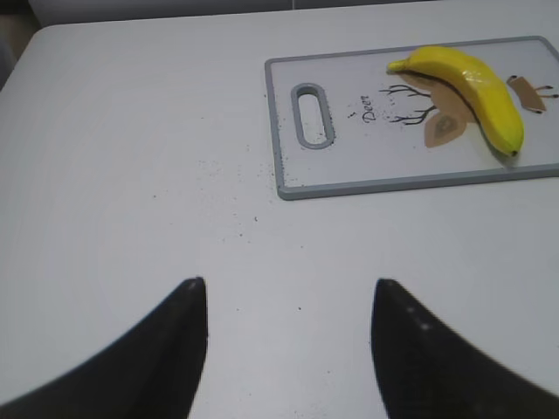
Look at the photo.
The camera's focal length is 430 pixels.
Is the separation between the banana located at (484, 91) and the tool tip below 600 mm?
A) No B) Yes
B
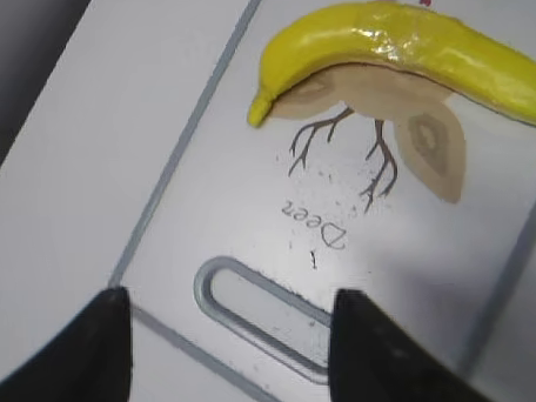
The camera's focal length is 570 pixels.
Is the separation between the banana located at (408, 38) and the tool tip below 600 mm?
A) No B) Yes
B
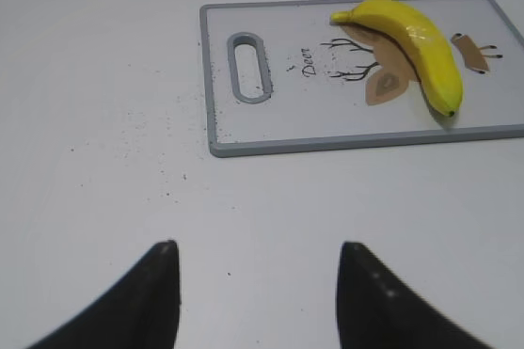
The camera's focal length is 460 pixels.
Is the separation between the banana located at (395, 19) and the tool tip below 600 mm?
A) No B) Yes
B
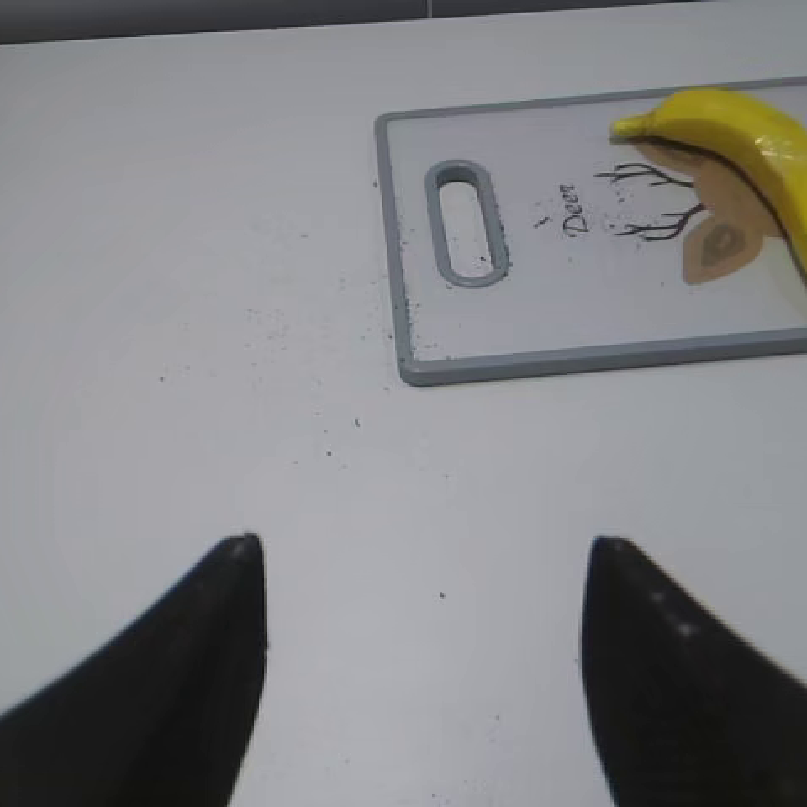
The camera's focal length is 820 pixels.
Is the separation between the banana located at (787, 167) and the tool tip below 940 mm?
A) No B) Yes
B
